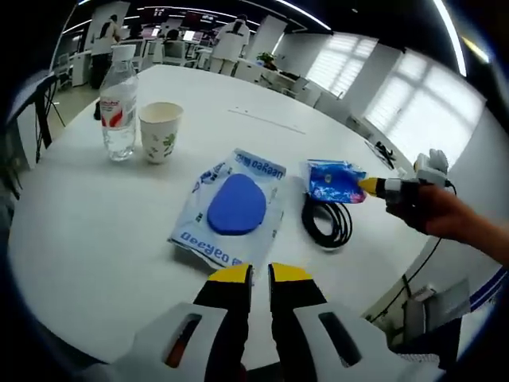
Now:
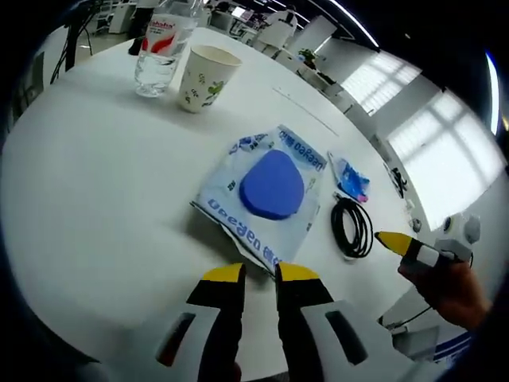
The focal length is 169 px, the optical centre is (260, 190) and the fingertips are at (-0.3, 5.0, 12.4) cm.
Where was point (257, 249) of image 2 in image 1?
[226, 261]
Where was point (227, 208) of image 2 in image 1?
[198, 235]
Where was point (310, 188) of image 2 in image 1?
[273, 197]
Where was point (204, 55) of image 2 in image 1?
[150, 119]
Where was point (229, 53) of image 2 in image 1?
[173, 104]
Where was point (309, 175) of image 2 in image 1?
[270, 186]
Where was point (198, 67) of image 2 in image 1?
[149, 129]
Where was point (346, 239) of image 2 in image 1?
[321, 233]
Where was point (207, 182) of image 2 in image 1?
[177, 221]
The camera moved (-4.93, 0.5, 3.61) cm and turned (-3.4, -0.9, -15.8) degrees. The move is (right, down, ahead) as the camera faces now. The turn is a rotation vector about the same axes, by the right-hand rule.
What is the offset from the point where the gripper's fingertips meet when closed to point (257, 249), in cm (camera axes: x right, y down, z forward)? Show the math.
Same point in image 1: (226, 261)
Lens distortion: too large to triangulate
Estimated depth ≈ 13.2 cm
Right of the camera ≈ -0.2 cm
Down from the camera ≈ 4.8 cm
From the fingertips = (right, down, depth) - fingertips = (-0.2, 4.8, 13.2) - (-0.3, 5.0, 12.4) = (0.1, -0.2, 0.8) cm
If I closed now, would that point be between the fingertips? maybe
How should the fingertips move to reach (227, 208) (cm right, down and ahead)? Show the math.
Same point in image 1: (198, 235)
Lens distortion: too large to triangulate
Estimated depth ≈ 14.1 cm
Right of the camera = (x - centre x) · depth / focal length = (227 - 260) · 14.1 / 169 = -2.8 cm
Down from the camera = (y - centre y) · depth / focal length = (208 - 190) · 14.1 / 169 = 1.5 cm
From the fingertips = (right, down, depth) - fingertips = (-2.8, 1.5, 14.1) - (-0.3, 5.0, 12.4) = (-2.5, -3.5, 1.7) cm
If I closed now, would that point be between the fingertips? no
